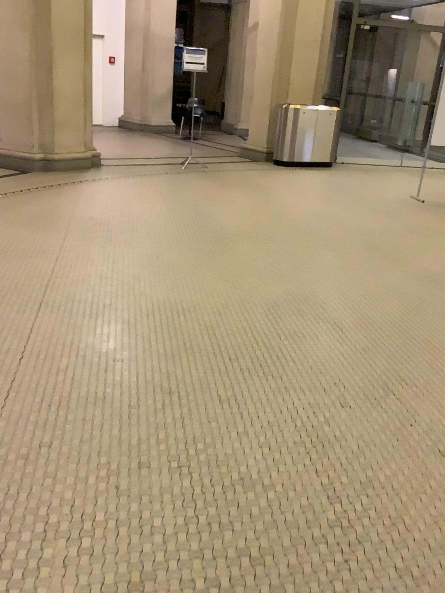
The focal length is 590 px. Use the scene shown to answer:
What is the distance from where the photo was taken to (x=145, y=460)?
236 cm

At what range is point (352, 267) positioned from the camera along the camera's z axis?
500cm

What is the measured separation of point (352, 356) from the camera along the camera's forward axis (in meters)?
3.42

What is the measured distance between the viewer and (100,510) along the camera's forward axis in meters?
2.07

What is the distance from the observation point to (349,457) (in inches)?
98.1

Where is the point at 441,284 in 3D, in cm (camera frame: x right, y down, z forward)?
(177, -10, 479)

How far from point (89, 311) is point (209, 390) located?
116cm

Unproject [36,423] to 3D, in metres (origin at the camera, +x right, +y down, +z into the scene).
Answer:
(-0.80, 0.55, 2.54)

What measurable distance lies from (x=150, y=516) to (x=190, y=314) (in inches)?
73.7

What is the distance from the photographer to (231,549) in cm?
195

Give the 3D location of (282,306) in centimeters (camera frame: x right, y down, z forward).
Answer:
(41, 7, 408)

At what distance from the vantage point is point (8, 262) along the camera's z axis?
14.7 ft

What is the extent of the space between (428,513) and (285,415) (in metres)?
0.78

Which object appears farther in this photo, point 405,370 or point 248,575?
point 405,370

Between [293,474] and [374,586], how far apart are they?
22.6 inches

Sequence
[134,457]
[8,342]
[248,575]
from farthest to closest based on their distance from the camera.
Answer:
1. [8,342]
2. [134,457]
3. [248,575]

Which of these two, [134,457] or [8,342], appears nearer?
[134,457]

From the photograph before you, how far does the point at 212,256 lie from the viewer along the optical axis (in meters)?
4.98

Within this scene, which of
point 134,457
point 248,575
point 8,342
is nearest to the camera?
point 248,575

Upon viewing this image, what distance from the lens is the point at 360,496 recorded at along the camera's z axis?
226 centimetres

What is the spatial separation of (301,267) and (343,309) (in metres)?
0.86

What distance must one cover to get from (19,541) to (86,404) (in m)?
0.86
